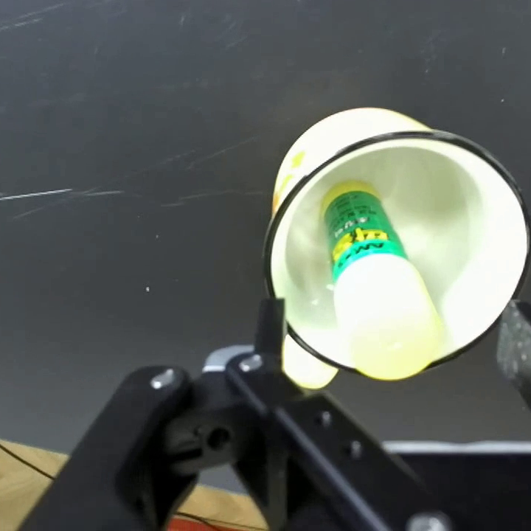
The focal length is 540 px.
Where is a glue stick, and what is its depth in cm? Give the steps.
Pixel: (389, 325)
Edge pixels: (334, 297), (411, 264)
Size in pixels = √((411 − 334)² + (297 − 264)²) = 84 px
Physical size ≈ 2.8 cm
Distance = focal length × physical size ÷ size in pixels = 540 × 2.8 ÷ 84 = 18.0 cm
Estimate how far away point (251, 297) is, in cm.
29.3
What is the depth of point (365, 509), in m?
0.07
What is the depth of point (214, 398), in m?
0.12
